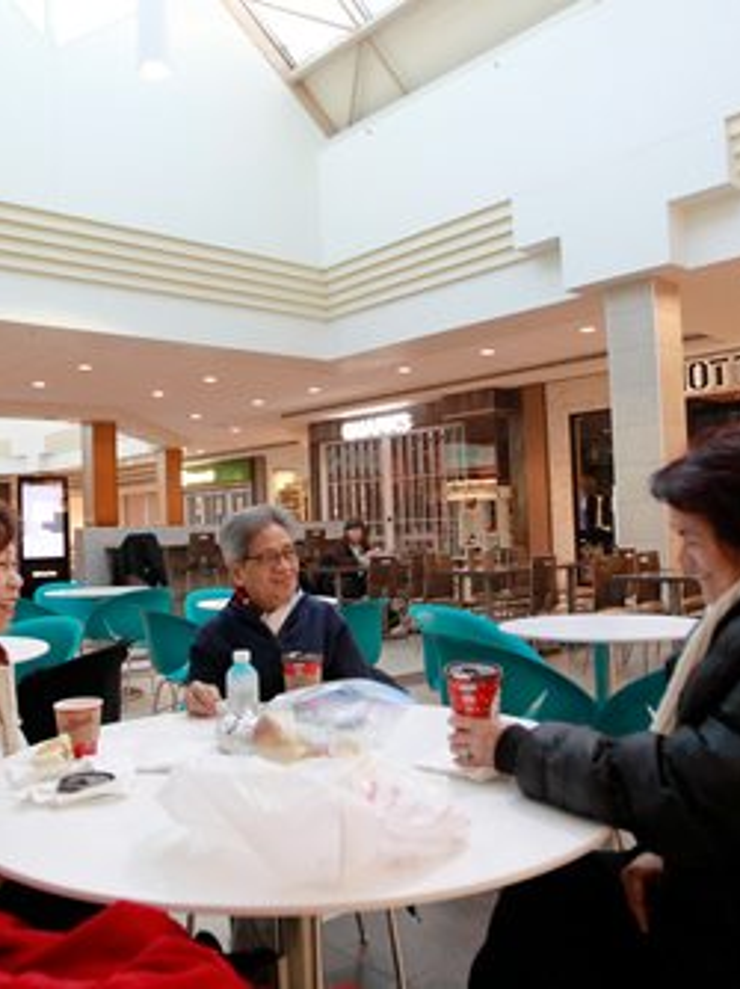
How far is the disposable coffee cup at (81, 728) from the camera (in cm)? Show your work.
Edges: (78, 697), (78, 759)
Physical size: about 12.5 cm
Apparent size = 759 - 697 = 62 px
Focal length: about 850 px
Depth = focal length * physical size / apparent size = 850 * 12.5 / 62 = 171.4 cm
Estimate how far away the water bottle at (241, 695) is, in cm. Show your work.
Edges: (249, 650), (234, 753)
Physical size: about 23.6 cm
Apparent size = sqrt((249 - 234)^2 + (753 - 650)^2) = 104 px
Depth = focal length * physical size / apparent size = 850 * 23.6 / 104 = 192.9 cm
